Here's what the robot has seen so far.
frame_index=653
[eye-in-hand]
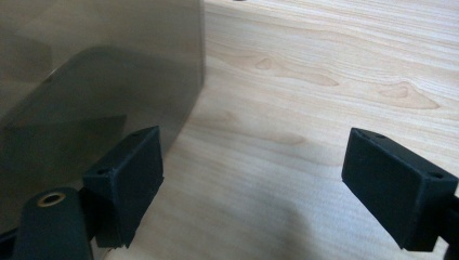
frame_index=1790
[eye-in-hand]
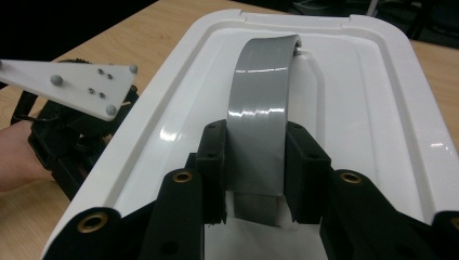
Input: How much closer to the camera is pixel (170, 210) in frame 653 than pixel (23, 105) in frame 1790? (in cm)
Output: 9
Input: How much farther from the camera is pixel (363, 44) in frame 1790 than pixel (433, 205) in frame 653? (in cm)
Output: 16
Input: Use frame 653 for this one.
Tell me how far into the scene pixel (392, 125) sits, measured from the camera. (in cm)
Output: 15
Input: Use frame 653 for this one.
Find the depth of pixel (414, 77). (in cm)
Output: 18
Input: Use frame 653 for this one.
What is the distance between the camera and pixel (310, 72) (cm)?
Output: 18
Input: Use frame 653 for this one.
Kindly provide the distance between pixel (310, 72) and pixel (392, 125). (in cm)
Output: 7
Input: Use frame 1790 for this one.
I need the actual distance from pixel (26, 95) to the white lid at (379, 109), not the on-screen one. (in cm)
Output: 30
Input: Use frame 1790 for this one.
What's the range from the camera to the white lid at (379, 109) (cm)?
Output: 17
